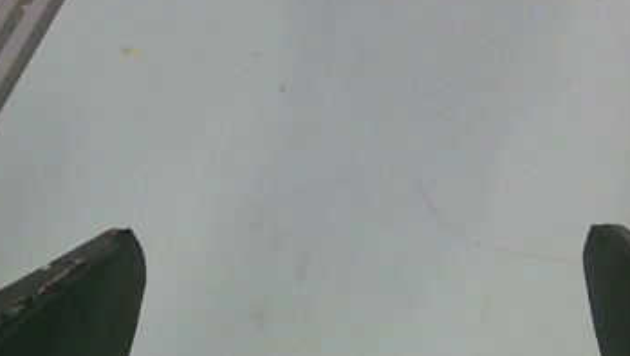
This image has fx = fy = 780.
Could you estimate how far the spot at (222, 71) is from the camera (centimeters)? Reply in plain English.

44.0 cm or so.

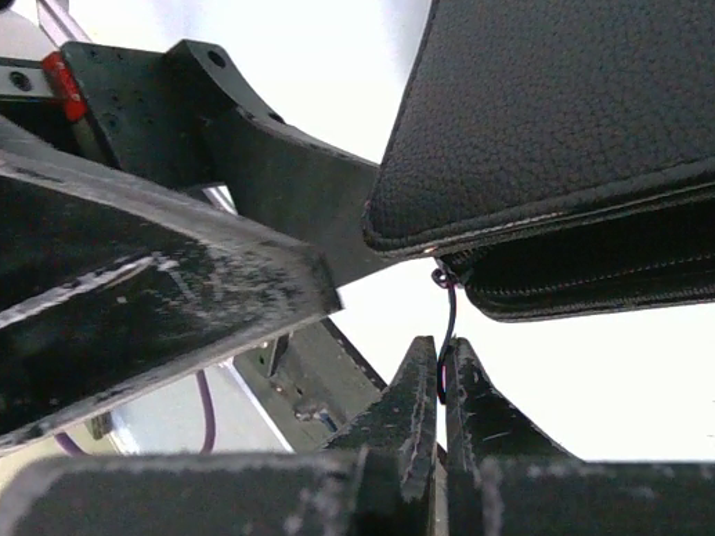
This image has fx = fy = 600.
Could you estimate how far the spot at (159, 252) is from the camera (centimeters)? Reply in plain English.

11.4 cm or so.

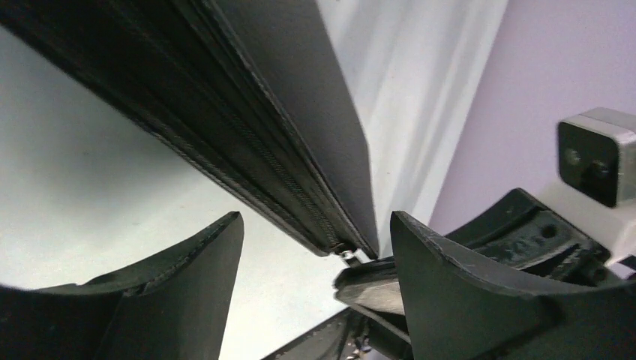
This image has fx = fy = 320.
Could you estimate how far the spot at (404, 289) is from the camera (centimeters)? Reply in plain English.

12.9 cm or so.

